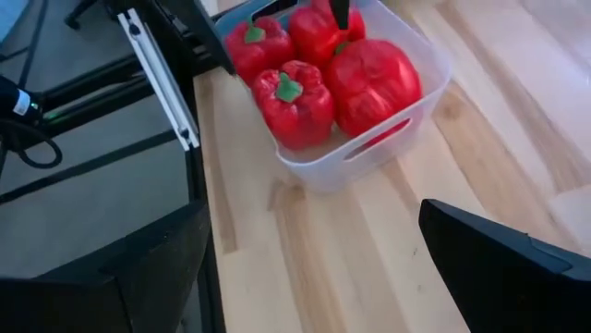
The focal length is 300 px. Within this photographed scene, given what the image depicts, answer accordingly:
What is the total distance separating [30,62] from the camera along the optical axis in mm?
2361

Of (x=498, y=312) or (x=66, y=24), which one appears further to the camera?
(x=66, y=24)

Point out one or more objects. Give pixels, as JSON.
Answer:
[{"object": "clear basket", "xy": [370, 158]}]

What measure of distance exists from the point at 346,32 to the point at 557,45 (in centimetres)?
20.3

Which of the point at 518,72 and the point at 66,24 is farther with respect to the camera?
the point at 66,24

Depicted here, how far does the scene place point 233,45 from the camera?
0.289 meters

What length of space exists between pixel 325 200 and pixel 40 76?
2836 millimetres

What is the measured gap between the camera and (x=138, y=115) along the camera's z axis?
406 mm

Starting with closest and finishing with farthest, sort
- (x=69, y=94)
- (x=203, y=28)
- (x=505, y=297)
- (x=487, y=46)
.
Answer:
(x=505, y=297) < (x=203, y=28) < (x=487, y=46) < (x=69, y=94)

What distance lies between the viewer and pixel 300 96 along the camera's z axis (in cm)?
24.6

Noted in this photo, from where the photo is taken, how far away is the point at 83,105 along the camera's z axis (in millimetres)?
423

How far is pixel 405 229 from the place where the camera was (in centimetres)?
24.8

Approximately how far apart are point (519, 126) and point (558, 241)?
3.93 inches

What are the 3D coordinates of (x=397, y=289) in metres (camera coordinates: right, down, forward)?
(0.080, 0.095, 0.231)

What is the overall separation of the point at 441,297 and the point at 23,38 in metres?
3.626

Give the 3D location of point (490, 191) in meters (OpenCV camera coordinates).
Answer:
(0.160, 0.021, 0.243)

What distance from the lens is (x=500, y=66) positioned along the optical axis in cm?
29.0

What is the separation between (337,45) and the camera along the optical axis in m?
0.273
